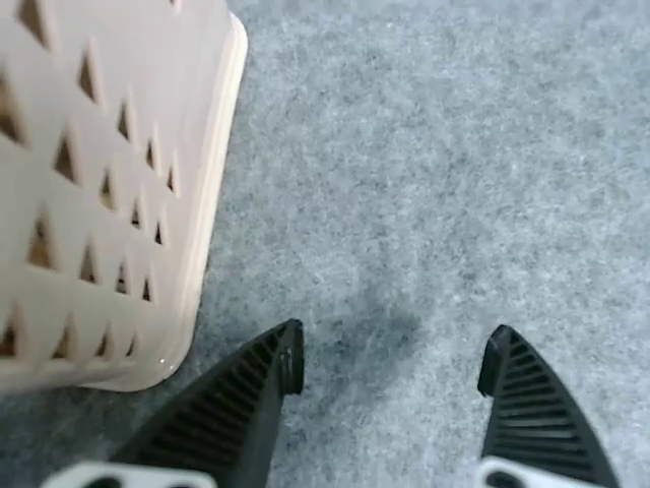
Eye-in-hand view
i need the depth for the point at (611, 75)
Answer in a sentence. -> In this image, the depth of the point at (611, 75) is roughly 17.1 cm.
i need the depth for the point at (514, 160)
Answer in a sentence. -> In this image, the depth of the point at (514, 160) is roughly 16.2 cm.
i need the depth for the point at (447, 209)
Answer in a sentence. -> In this image, the depth of the point at (447, 209) is roughly 15.7 cm.
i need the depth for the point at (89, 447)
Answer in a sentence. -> In this image, the depth of the point at (89, 447) is roughly 13.7 cm.
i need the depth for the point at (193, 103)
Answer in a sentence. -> In this image, the depth of the point at (193, 103) is roughly 13.5 cm.
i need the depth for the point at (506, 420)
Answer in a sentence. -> In this image, the depth of the point at (506, 420) is roughly 8.8 cm.
